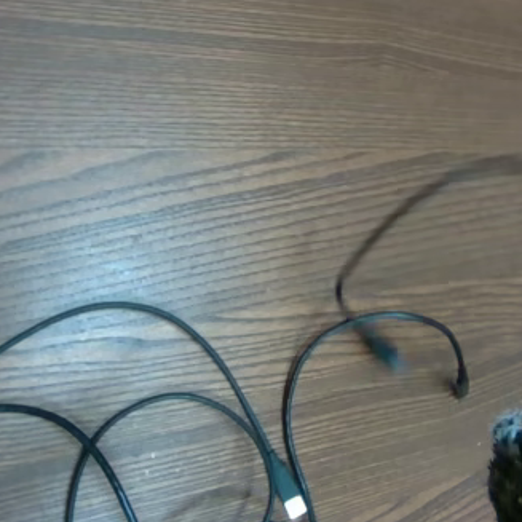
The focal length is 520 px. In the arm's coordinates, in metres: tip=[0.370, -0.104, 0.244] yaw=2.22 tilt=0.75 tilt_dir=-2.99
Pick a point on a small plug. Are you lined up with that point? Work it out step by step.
Small plug: at (284, 486)
Where the gripper would land if lowered vertically: (77, 387)
Error right in the image ≈ 0.144 m
Error up in the image ≈ -0.069 m
Image right, in the arm's axes = (cos(yaw), sin(yaw)) = (cos(2.22), sin(2.22)) = (-0.605, 0.797)
Image up, in the arm's axes = (-sin(yaw), cos(yaw)) = (-0.797, -0.605)
Move = error right × image right + error up × image up = 0.144 × (-0.605, 0.797) + (-0.069) × (-0.797, -0.605) = (-0.032, 0.157) m
Goal = tip + move = (0.370, -0.104) + (-0.032, 0.157) = (0.338, 0.053) m
Length of the move = √((-0.032)² + 0.157²) = 0.160 m
Lined up (within 0.02 m)? 0.160 ≥ 0.02, so no
